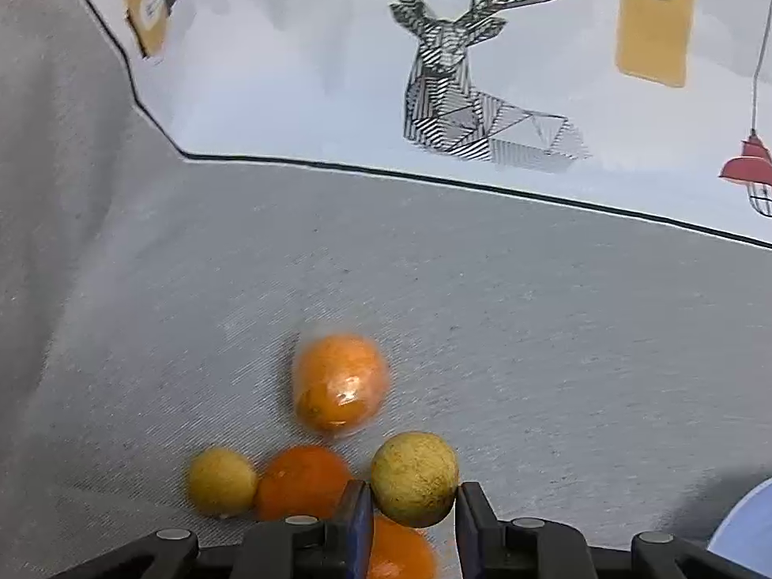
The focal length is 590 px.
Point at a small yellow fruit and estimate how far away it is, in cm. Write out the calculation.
Location: (415, 475)
Endpoints: (414, 432), (414, 527)
Size in pixels = 527 − 432 = 95 px
Physical size ≈ 2.5 cm
Distance = focal length × physical size ÷ size in pixels = 590 × 2.5 ÷ 95 = 15.5 cm
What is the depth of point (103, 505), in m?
0.207
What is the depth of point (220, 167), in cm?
31.7
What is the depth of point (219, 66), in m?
0.345
